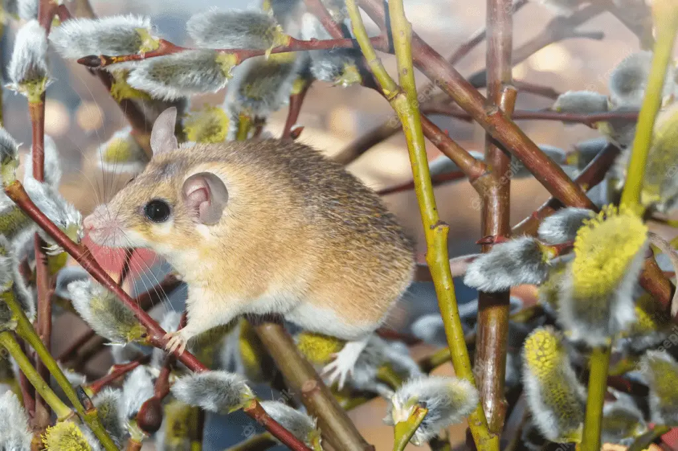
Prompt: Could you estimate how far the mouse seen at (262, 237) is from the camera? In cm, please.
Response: 28.2 centimetres

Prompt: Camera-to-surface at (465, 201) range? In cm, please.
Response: 28.6 centimetres

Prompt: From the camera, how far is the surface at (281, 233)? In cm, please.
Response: 28.2 centimetres

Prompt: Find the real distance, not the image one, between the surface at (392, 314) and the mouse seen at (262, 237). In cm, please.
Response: 4.7 centimetres

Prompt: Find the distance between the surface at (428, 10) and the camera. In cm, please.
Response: 29.7 centimetres

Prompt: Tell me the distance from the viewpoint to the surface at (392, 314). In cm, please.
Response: 29.2 centimetres

